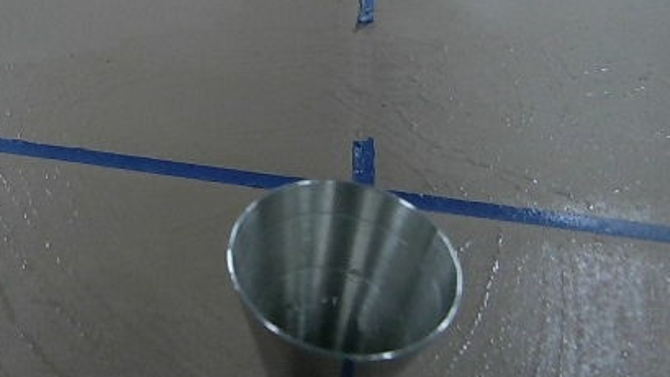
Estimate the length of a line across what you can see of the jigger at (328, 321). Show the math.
Real size ≈ 4.1 cm
Edge pixels: (255, 334), (460, 299)
Size in the image = sqrt((460 - 255)^2 + (334 - 299)^2) = 208 px
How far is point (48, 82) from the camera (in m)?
0.409
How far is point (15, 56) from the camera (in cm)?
42.9
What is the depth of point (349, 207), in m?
0.173
